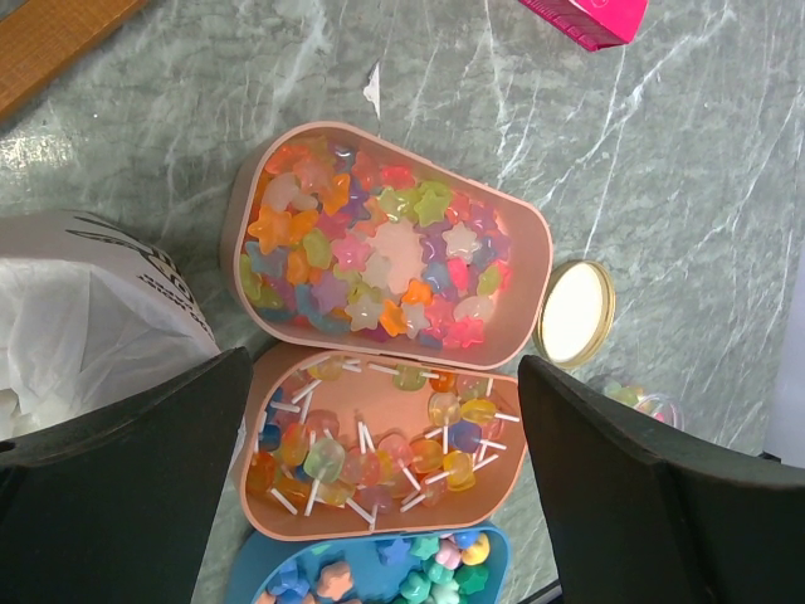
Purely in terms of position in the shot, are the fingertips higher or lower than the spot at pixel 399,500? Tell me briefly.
In the shot, the fingertips appear higher than the spot at pixel 399,500.
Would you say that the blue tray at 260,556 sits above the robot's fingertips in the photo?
No.
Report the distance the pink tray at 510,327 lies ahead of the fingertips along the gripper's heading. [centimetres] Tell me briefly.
The pink tray at 510,327 is 11.1cm ahead.
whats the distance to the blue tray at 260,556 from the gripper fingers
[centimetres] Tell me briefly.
I estimate 17.4cm.
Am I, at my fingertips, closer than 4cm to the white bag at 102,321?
No.
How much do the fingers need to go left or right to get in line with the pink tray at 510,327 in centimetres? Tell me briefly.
About 7.5cm to the right.
